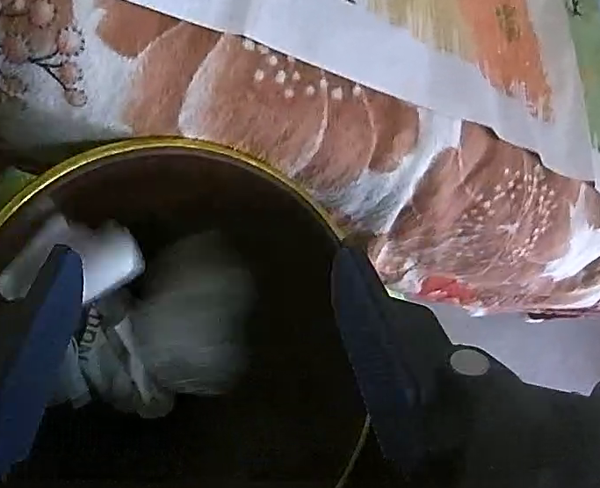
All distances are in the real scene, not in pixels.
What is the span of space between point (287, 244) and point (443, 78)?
139 mm

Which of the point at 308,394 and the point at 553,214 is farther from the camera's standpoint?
the point at 553,214

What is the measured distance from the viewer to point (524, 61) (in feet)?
1.305

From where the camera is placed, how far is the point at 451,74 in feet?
1.044

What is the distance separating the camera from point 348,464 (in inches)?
12.38

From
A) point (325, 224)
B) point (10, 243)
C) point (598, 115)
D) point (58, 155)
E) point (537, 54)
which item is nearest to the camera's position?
point (10, 243)

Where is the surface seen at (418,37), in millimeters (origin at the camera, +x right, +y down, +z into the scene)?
(74, -120, 302)

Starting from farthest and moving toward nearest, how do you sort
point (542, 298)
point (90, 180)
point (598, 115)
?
1. point (542, 298)
2. point (598, 115)
3. point (90, 180)

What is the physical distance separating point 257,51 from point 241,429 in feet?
0.837

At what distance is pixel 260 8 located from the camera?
238mm

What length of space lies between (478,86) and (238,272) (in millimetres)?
197

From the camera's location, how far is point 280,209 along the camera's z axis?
0.316 meters

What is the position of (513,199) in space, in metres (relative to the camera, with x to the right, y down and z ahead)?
(0.161, -0.027, 0.384)

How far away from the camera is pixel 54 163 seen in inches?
11.20

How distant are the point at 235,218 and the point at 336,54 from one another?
116 millimetres

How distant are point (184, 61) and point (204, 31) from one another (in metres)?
0.017

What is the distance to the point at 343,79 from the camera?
27.2 centimetres

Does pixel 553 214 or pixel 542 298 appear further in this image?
pixel 542 298

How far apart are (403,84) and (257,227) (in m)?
0.121

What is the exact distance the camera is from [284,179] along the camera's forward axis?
0.991 ft

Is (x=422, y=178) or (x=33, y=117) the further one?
(x=422, y=178)

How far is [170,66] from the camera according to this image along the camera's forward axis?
22.8cm

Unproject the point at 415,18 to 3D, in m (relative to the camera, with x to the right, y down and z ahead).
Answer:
(0.074, -0.133, 0.302)
